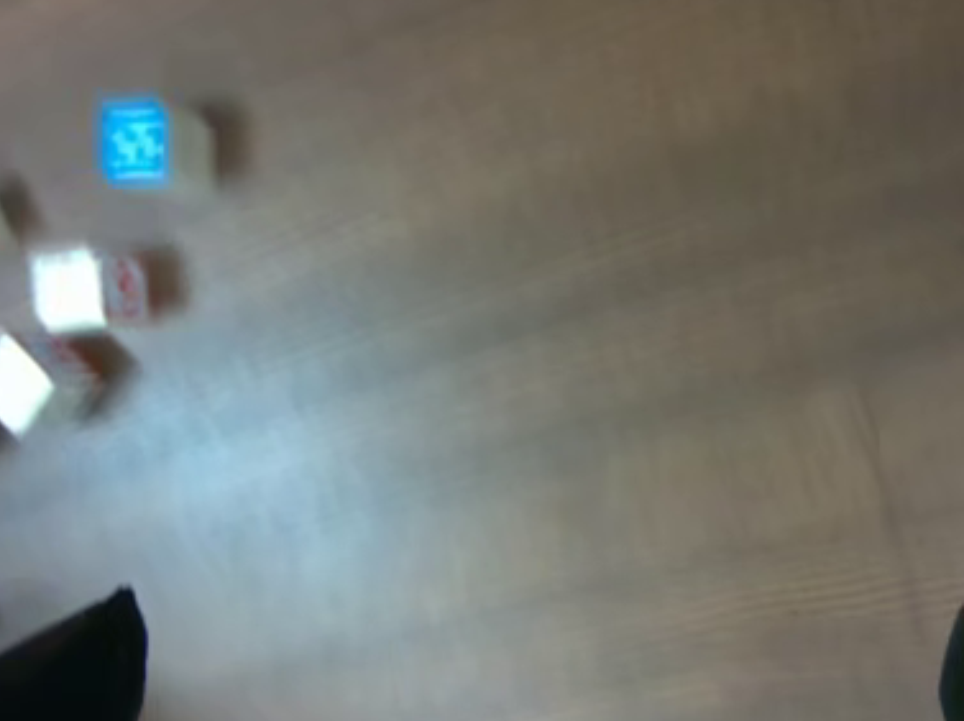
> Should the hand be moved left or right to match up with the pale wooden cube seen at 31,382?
Left.
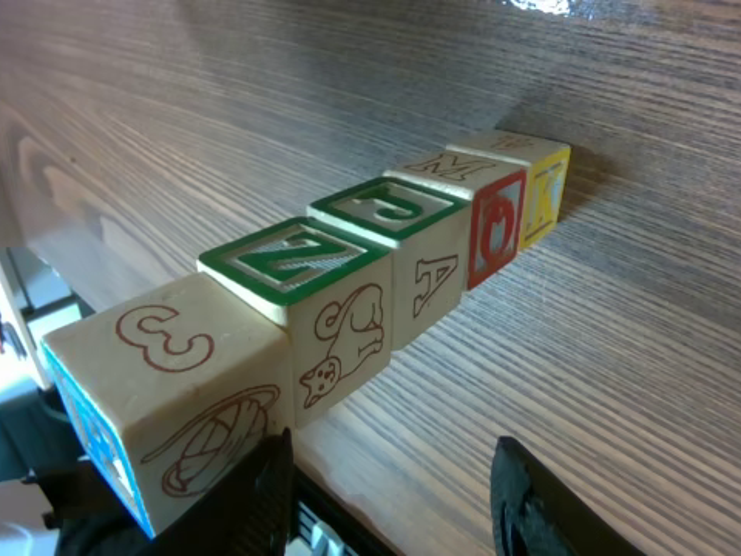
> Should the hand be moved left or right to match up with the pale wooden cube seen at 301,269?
Left.
